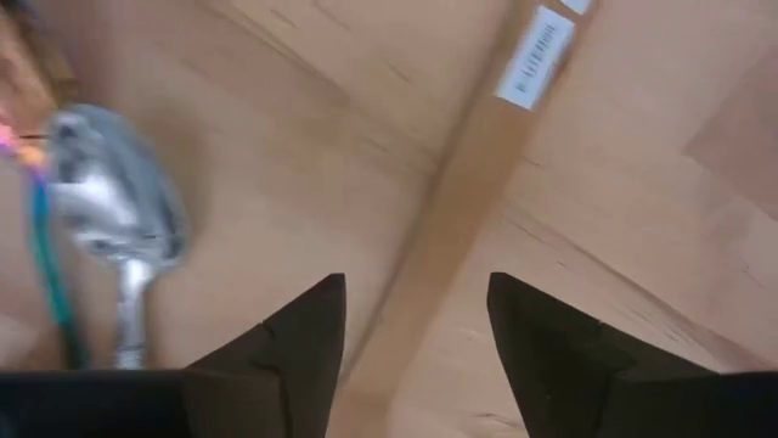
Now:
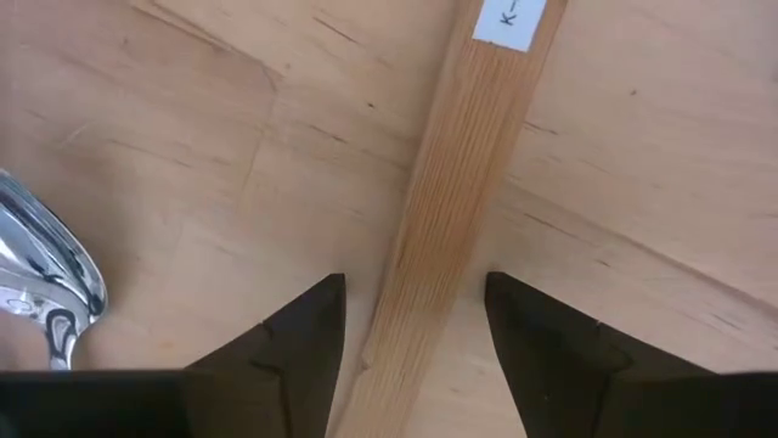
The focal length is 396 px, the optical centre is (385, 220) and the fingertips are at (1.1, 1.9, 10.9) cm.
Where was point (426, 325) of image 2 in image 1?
[430, 300]
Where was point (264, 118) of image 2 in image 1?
[331, 127]
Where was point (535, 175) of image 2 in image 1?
[522, 194]
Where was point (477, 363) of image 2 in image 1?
[466, 331]
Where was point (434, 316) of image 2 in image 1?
[437, 294]
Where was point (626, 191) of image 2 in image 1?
[582, 213]
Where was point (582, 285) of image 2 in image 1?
[547, 278]
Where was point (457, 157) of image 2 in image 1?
[473, 176]
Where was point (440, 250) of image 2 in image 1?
[450, 241]
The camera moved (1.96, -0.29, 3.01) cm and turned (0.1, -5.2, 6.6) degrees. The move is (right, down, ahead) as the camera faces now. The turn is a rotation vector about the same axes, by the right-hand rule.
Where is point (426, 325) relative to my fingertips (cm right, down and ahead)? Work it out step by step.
Same point in image 1: (430, 300)
Lens distortion: small
With the camera's turn undone = (430, 300) rotated by (-0.1, 5.2, -6.6) degrees = (476, 294)
Parallax in x = 476 − 426 = 50 px
Pixels from centre = 476 − 385 = 91 px
Depth = (focal length × move right − pixels from centre × move ahead) / parallax = (396 × 1.96 − 91 × 3.01) / 50 = (776.16 − 273.91) / 50 = 502.25 / 50 = 10.0 cm
Right of the camera = (x − centre x) × depth / focal length = (426 − 385) × 10.0 / 396 = 1.0 cm
Down from the camera = (y − centre y) × depth / focal length = (325 − 220) × 10.0 / 396 = 2.7 cm
From the fingertips = (right, down, depth) − fingertips = (1.0, 2.7, 10.0) − (1.1, 1.9, 10.9) = (-0.1, 0.8, -0.9) cm
Would the fingertips close on that exact spot? yes
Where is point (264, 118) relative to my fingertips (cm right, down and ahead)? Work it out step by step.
Same point in image 1: (331, 127)
Lens distortion: small
With the camera's turn undone = (331, 127) rotated by (-0.1, 5.2, -6.6) degrees = (357, 133)
Parallax in x = 357 − 264 = 93 px
Pixels from centre = 357 − 385 = -28 px
Depth = (focal length × move right − pixels from centre × move ahead) / parallax = (396 × 1.96 − (-28) × 3.01) / 93 = (776.16 − (-84.28)) / 93 = 860.44 / 93 = 9.3 cm
Right of the camera = (x − centre x) × depth / focal length = (264 − 385) × 9.3 / 396 = -2.8 cm
Down from the camera = (y − centre y) × depth / focal length = (118 − 220) × 9.3 / 396 = -2.4 cm
From the fingertips = (right, down, depth) − fingertips = (-2.8, -2.4, 9.3) − (1.1, 1.9, 10.9) = (-3.9, -4.3, -1.6) cm
Would the fingertips close on that exact spot? no
